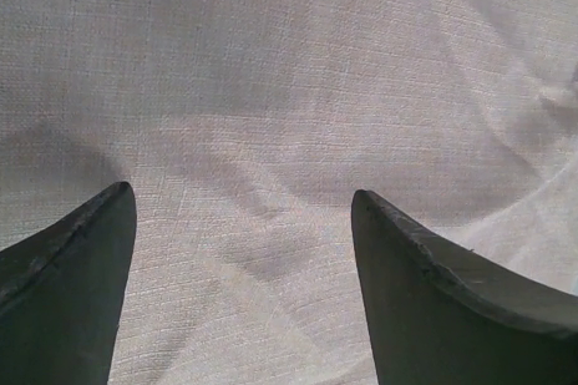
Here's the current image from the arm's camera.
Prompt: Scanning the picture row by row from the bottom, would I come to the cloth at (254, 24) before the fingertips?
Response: No

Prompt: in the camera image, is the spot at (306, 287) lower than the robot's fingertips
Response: Yes

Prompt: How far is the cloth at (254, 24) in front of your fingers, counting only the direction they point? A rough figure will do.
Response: Approximately 4 cm

